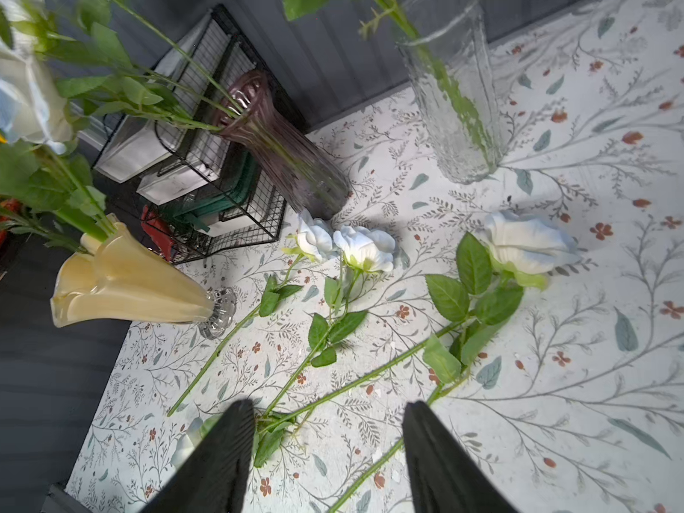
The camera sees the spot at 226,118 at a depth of 38.0 cm.
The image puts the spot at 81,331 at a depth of 65.2 cm.
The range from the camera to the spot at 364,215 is 45.3 cm.
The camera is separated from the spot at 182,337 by 56.7 cm.
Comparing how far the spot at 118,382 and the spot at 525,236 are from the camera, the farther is the spot at 118,382.
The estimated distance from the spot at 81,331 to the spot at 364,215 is 71.3 cm.
